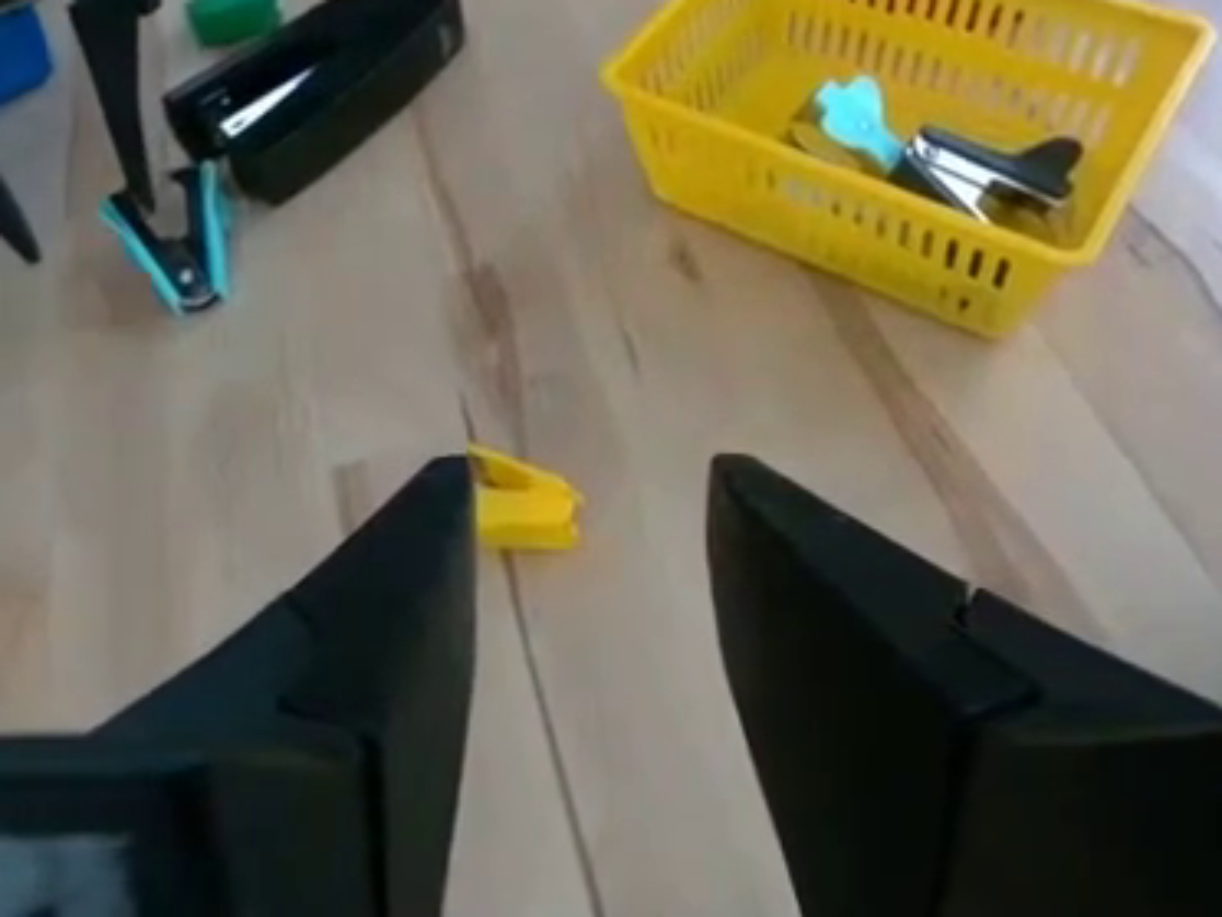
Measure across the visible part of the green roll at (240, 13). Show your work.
Physical size ≈ 4.0 cm
Opposite edges: (185, 13), (280, 13)
Apparent size = 280 - 185 = 95 px
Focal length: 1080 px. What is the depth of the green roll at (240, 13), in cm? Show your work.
Distance from the camera = focal length · physical size / apparent size = 1080 · 4.0 / 95 = 45.5 cm
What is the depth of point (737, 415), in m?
0.321
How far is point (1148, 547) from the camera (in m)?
0.281
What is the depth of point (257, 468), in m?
0.331
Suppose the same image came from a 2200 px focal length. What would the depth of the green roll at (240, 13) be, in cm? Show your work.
Distance from the camera = focal length · physical size / apparent size = 2200 · 4.0 / 95 = 92.6 cm
